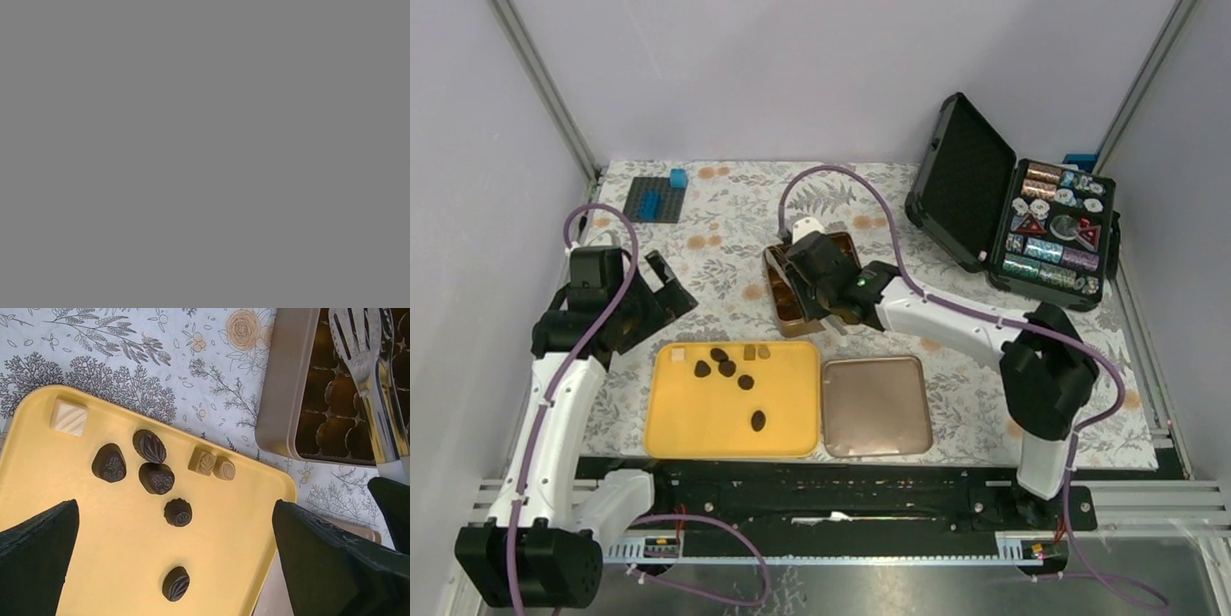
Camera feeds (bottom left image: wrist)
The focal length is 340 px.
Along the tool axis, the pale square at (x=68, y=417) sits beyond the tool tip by 12.5 centimeters.
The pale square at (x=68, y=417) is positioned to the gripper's left.
